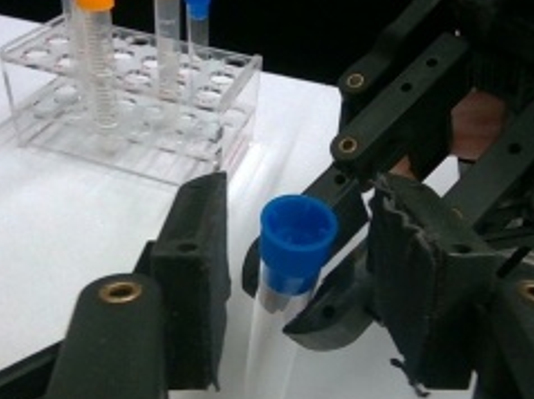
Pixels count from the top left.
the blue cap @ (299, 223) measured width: 1.5 cm
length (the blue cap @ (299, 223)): 2.2 cm
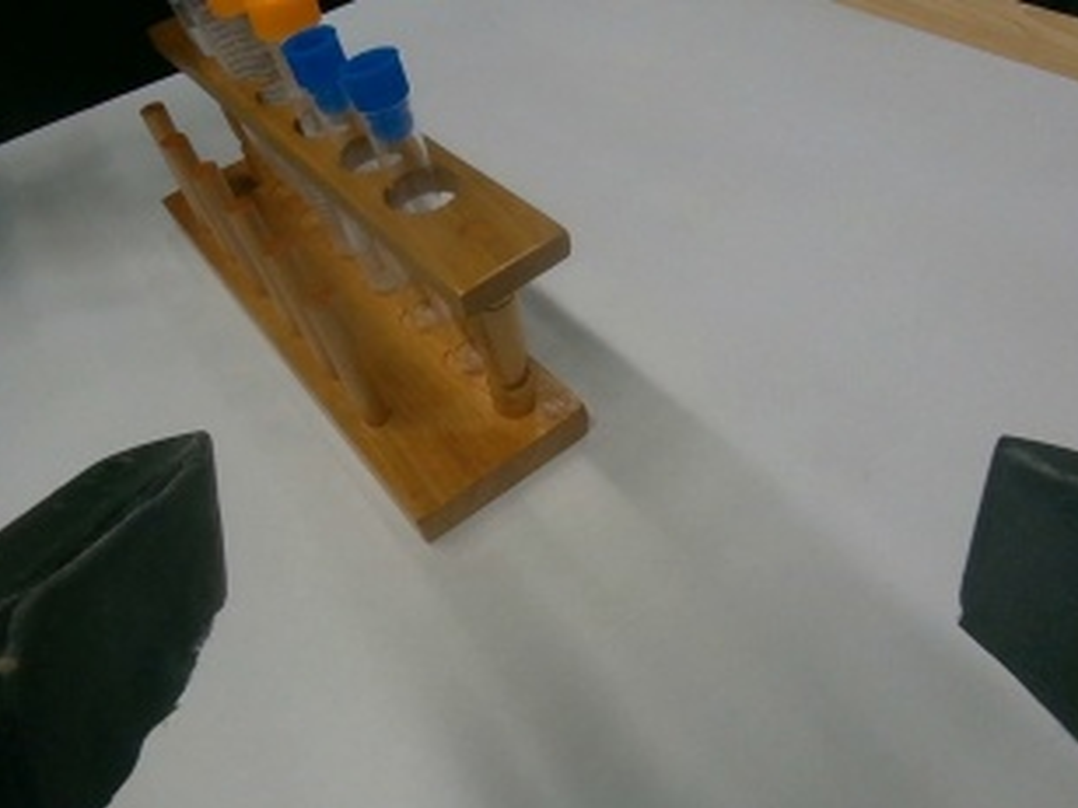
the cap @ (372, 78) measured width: 1.4 cm
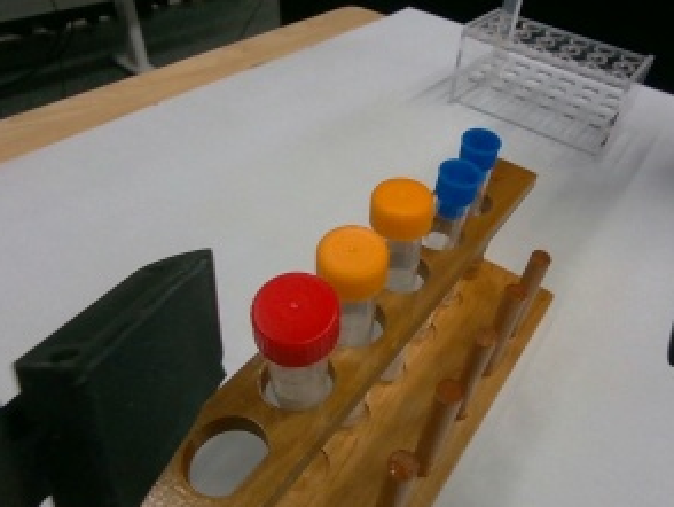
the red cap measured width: 2.0 cm
